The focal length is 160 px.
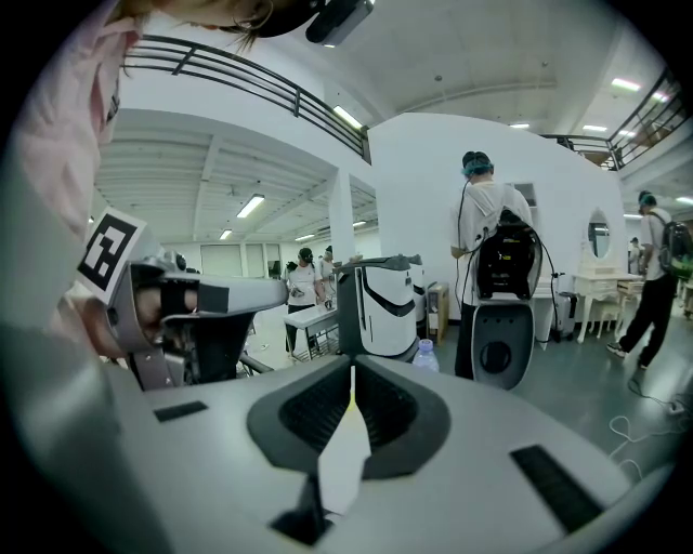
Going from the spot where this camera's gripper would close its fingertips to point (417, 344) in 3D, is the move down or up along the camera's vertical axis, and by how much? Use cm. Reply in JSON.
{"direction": "down", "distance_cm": 62.2}

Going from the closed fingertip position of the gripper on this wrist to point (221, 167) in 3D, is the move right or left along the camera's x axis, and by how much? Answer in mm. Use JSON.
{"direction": "left", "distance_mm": 1746}

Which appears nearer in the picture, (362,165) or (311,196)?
(362,165)

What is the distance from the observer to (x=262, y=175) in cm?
210.3

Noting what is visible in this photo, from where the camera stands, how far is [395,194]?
240.9 cm

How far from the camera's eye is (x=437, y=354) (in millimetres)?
1477

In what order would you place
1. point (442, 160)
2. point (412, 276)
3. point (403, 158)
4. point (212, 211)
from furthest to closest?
1. point (212, 211)
2. point (403, 158)
3. point (442, 160)
4. point (412, 276)

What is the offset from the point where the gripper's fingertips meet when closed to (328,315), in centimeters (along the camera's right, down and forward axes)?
(-28.0, 41.0, 169.8)

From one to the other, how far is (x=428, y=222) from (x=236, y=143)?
262.2cm

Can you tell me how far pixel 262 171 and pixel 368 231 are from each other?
12.196 ft

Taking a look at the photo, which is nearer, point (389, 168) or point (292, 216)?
point (389, 168)

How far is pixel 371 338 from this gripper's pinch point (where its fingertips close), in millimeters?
1301

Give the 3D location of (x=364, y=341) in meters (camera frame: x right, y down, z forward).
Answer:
(0.091, 0.579, 1.349)

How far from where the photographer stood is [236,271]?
5.120 meters

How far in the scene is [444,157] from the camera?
1.856m

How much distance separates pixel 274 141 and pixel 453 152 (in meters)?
2.291

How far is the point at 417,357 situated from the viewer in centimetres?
34.9

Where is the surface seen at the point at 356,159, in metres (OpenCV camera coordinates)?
(0.045, -1.839, 2.274)

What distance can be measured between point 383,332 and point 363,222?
4.072 m

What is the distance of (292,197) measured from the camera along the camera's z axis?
3124 mm

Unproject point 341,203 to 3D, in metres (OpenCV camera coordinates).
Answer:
(-0.155, -0.896, 1.952)

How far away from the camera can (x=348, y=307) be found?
145.7 cm

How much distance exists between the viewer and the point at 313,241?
5902 mm

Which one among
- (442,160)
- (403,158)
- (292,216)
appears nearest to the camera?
(442,160)

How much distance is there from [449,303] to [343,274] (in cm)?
161.7

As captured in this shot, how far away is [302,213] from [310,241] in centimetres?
192.3

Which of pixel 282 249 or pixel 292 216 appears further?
pixel 282 249
